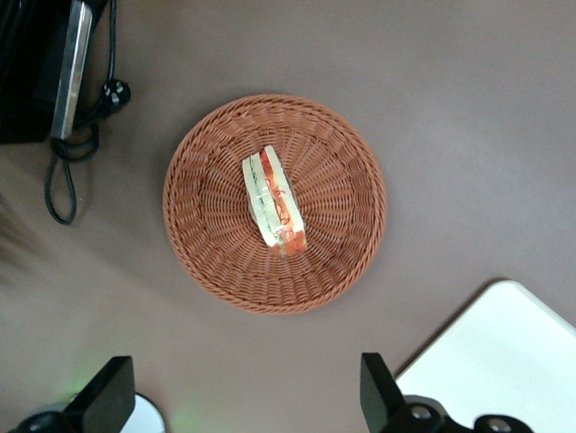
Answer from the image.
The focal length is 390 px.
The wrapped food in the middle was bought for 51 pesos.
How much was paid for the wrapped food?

51 pesos

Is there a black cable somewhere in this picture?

Yes, a black cable is looped near the upper left.

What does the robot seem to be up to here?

Probably picking or placing food

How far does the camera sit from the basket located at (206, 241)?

56.5 cm

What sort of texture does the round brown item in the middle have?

It has a woven, wicker-like texture running in rings.

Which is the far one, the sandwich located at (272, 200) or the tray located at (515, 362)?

The tray

